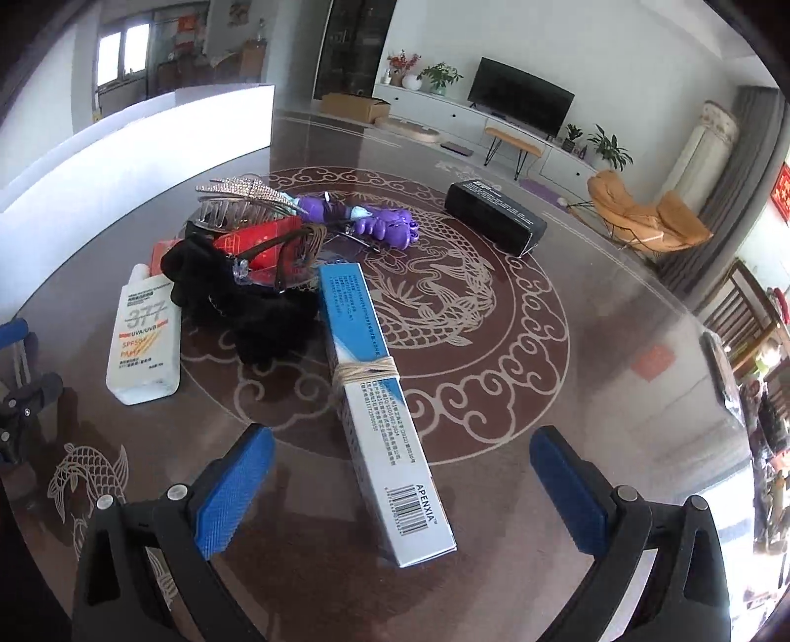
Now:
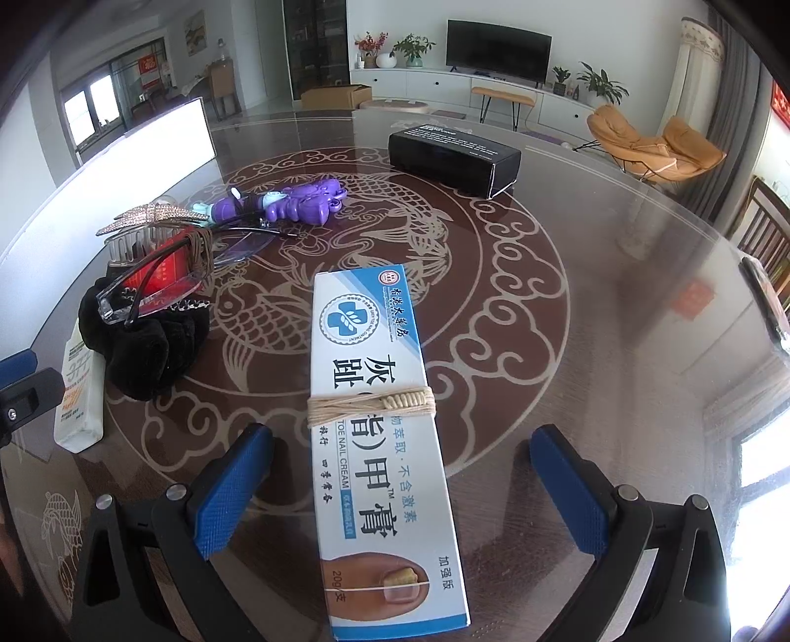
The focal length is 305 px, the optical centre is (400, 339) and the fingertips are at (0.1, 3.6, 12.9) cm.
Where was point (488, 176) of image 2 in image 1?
[525, 241]
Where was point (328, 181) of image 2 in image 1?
[404, 211]
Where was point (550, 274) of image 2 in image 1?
[558, 324]
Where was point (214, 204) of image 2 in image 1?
[300, 199]
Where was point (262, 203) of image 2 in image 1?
[350, 214]
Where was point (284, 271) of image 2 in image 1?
[373, 279]
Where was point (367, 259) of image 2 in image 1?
[438, 286]
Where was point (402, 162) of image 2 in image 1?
[455, 209]
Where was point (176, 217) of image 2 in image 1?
[273, 201]
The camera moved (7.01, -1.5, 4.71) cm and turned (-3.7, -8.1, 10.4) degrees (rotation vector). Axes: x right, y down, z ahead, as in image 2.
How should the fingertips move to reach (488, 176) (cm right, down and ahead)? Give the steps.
Match in image 1: (525, 241)
Lens distortion: large, but it mostly cancels out here
Without the rotation = (525, 241) rotated by (3.7, 8.1, -10.4) degrees = (559, 184)
Parallax in x = 559 − 488 = 71 px
Pixels from centre = 559 − 400 = 159 px
Depth = (focal length × move right − pixels from centre × move ahead) / parallax = (305 × 7.01 − 159 × 4.71) / 71 = (2138.05 − 748.89) / 71 = 1389.16 / 71 = 19.6 cm
Right of the camera ≈ 6.5 cm
Down from the camera ≈ -12.1 cm
Offset = (right, down, depth) − fingertips = (6.5, -12.1, 19.6) − (0.1, 3.6, 12.9) = (6.4, -15.7, 6.7) cm
Between the fingers? no
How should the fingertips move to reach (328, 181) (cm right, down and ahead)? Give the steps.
Match in image 1: (404, 211)
Lens distortion: too large to triangulate
Estimated depth ≈ 19.6 cm
Right of the camera ≈ -5.3 cm
Down from the camera ≈ -11.5 cm
Offset = (right, down, depth) − fingertips = (-5.3, -11.5, 19.6) − (0.1, 3.6, 12.9) = (-5.4, -15.1, 6.7) cm
Between the fingers? no
